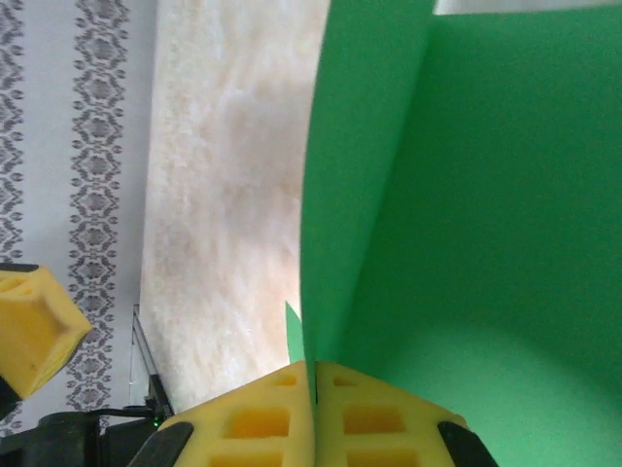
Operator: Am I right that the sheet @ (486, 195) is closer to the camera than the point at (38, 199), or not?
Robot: yes
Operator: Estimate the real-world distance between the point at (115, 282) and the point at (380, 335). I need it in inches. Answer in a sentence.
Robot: The point at (380, 335) lies at a distance from the point at (115, 282) of about 25.4 inches.
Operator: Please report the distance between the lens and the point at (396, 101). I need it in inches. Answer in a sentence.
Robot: Seen from the camera, the point at (396, 101) lies at a depth of 4.5 inches.
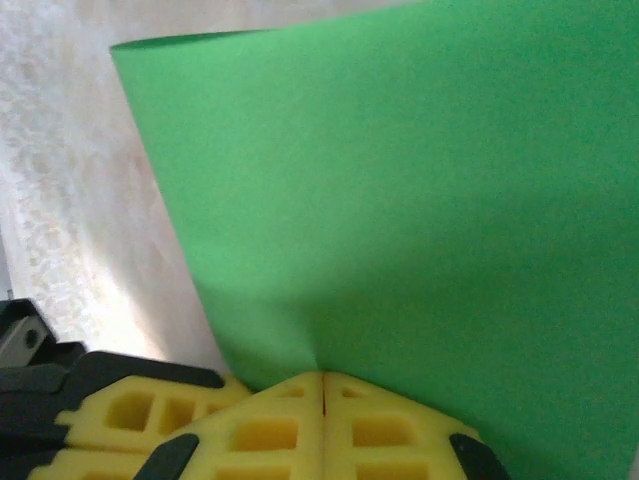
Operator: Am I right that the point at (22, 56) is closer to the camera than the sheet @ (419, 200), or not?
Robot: no
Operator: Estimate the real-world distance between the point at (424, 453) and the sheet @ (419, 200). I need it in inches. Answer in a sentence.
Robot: The sheet @ (419, 200) lies at a distance from the point at (424, 453) of about 1.6 inches.
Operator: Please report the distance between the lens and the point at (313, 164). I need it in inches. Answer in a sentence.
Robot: Seen from the camera, the point at (313, 164) lies at a depth of 3.2 inches.
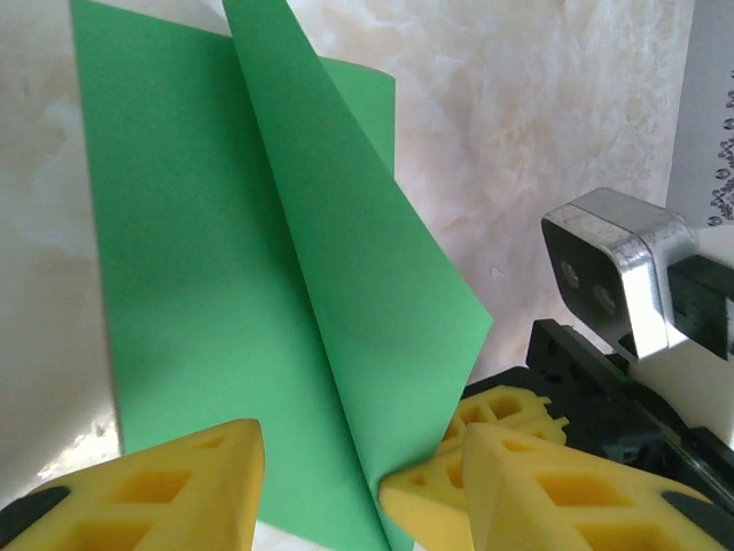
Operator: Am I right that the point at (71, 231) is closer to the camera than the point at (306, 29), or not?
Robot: yes
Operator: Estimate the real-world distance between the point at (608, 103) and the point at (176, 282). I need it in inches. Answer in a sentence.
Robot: The point at (176, 282) lies at a distance from the point at (608, 103) of about 13.5 inches.
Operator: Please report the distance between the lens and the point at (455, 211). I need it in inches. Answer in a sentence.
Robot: Seen from the camera, the point at (455, 211) lies at a depth of 7.7 inches.
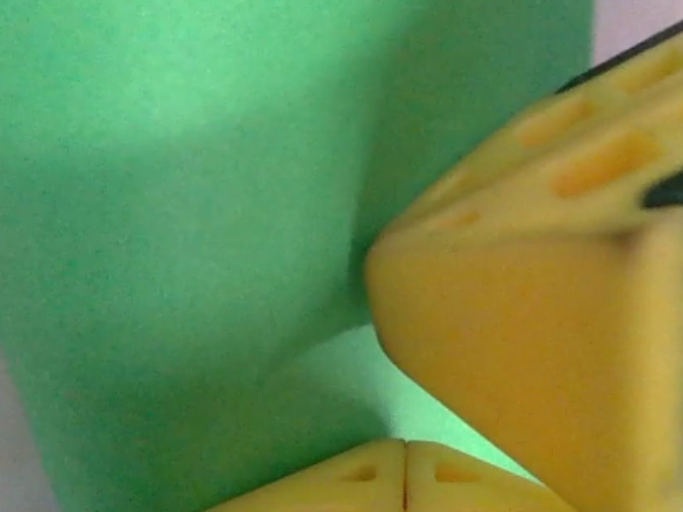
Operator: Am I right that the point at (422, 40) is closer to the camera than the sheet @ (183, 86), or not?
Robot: no
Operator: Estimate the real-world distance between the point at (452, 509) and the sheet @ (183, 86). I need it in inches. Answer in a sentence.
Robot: The sheet @ (183, 86) lies at a distance from the point at (452, 509) of about 2.1 inches.
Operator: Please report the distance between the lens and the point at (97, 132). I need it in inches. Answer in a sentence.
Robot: Seen from the camera, the point at (97, 132) lies at a depth of 2.4 inches.
